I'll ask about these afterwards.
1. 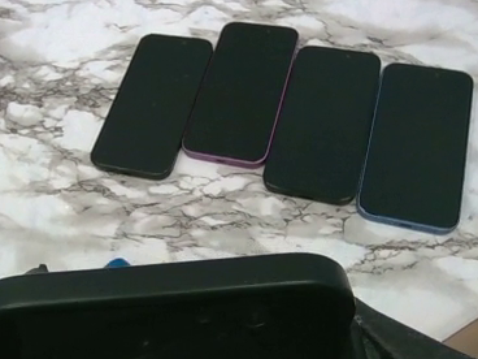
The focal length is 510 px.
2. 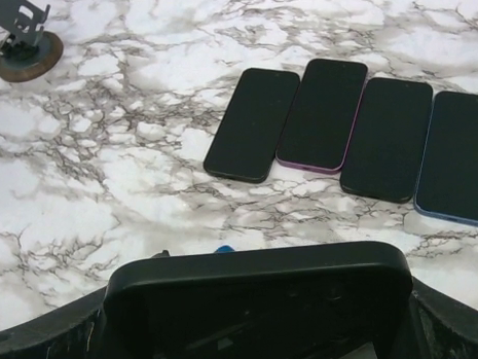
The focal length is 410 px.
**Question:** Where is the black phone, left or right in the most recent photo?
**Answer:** Right.

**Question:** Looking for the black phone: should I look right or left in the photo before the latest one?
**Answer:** Right.

